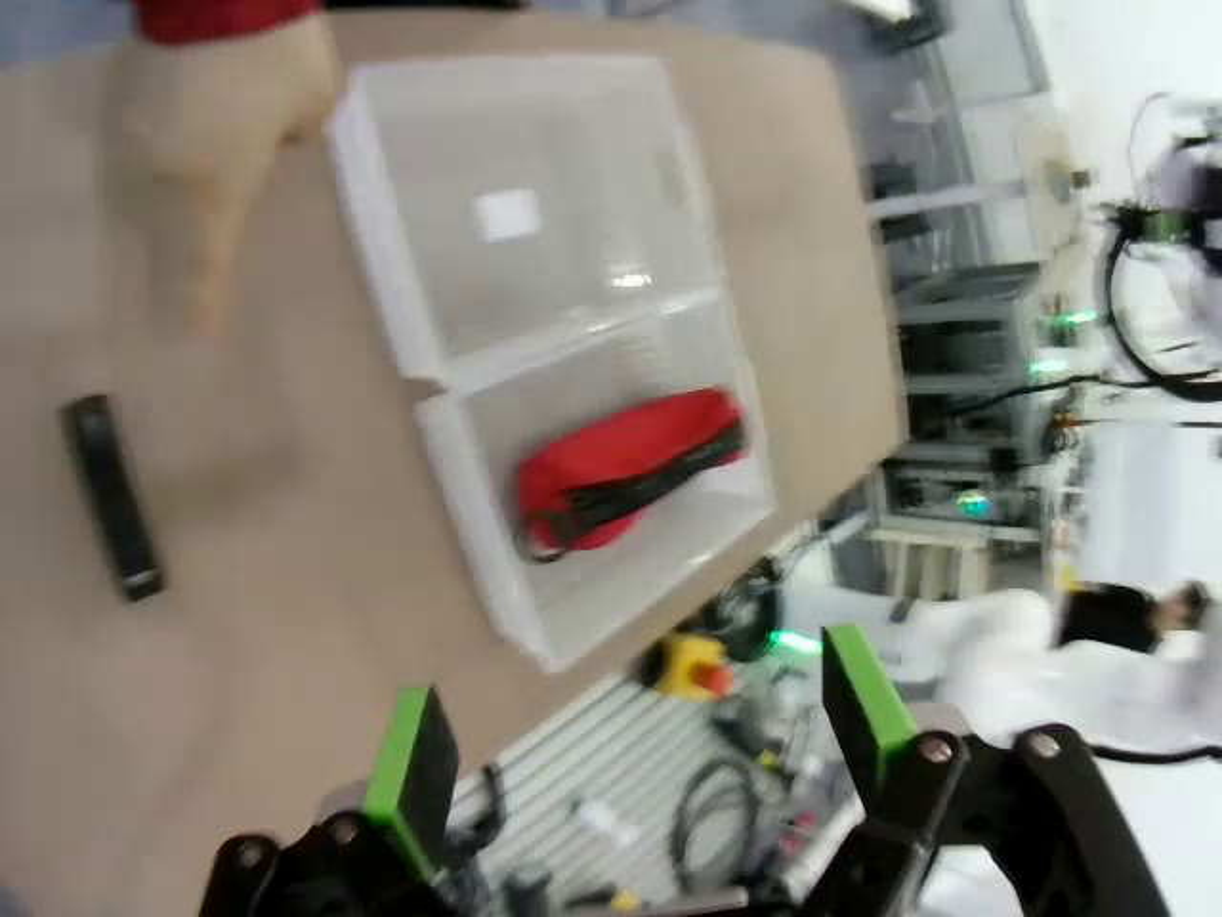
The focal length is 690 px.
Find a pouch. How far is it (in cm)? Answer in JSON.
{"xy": [631, 469], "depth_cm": 53.8}
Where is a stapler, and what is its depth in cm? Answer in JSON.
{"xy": [109, 495], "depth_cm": 31.1}
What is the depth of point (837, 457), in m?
0.897
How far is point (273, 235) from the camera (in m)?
0.397
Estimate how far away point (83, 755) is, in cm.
30.0
